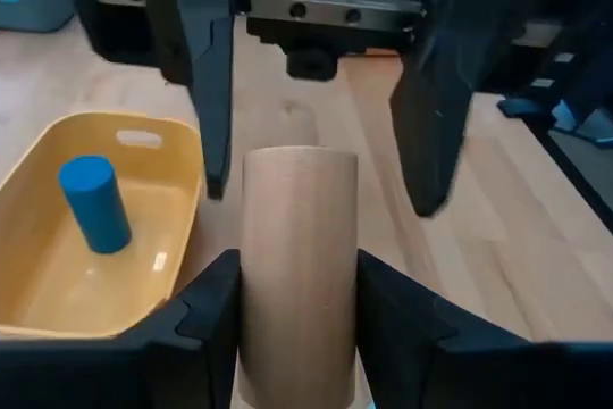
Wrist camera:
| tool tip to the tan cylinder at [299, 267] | 0.03 m |
